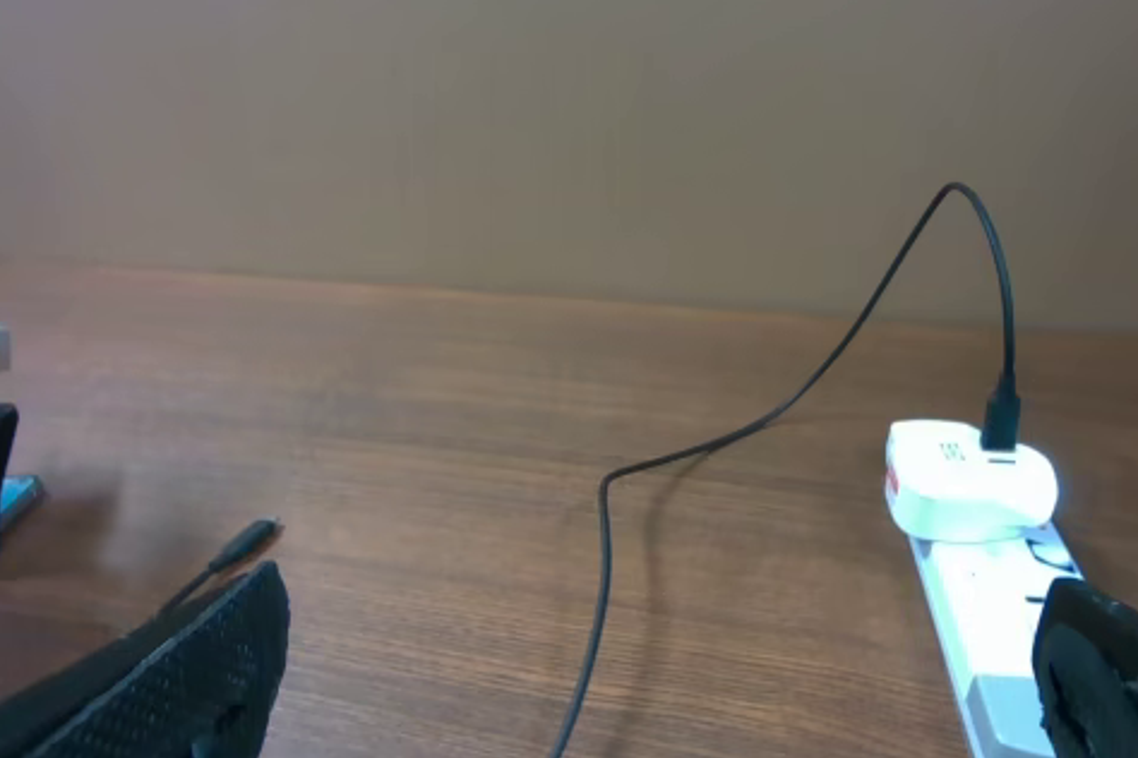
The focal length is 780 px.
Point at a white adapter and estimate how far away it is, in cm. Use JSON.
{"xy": [971, 495], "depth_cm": 33.1}
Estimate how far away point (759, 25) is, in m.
0.543
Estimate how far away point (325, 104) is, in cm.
62.3
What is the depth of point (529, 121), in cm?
60.1
